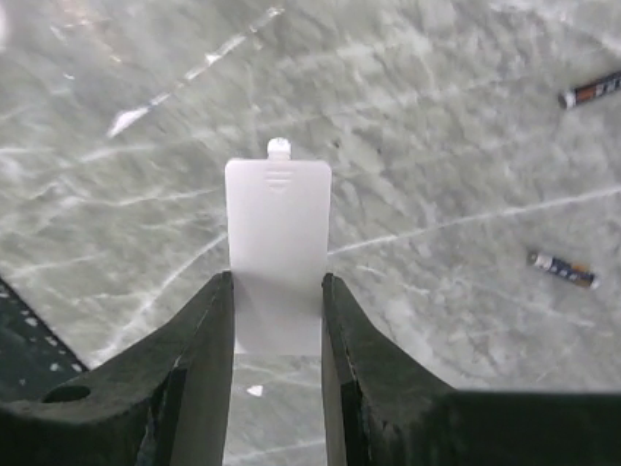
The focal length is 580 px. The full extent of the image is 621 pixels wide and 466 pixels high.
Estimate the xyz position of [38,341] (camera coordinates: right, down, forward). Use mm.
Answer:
(-160, 64, 336)

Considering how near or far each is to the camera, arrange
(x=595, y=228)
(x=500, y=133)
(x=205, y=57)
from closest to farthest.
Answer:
(x=205, y=57) → (x=500, y=133) → (x=595, y=228)

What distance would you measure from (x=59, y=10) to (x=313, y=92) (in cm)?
13.2

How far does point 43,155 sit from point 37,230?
43mm

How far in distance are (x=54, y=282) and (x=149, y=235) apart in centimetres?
6.3

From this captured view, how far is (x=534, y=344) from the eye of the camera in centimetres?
35.6

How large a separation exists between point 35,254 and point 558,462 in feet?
1.089

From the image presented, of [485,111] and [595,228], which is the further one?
[595,228]

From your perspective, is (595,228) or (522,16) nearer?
(522,16)

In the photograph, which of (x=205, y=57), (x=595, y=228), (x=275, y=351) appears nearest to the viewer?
(x=275, y=351)

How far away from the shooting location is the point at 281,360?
34.9 centimetres

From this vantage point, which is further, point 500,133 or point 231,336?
point 500,133

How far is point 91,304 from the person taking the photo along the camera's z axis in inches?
13.02

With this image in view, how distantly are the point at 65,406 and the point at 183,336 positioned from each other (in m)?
0.034

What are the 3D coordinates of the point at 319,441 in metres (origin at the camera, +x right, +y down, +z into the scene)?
(0.005, 0.134, 0.372)

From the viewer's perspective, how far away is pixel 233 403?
0.359m

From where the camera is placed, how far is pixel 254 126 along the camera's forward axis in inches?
11.82

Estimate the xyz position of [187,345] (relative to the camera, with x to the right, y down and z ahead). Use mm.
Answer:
(-20, 19, 95)

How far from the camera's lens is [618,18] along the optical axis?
11.47 inches

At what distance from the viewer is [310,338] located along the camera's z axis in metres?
0.163

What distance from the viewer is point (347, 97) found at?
0.976 feet

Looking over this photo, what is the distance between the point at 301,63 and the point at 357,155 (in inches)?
2.23

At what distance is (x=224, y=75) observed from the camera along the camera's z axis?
29.0cm
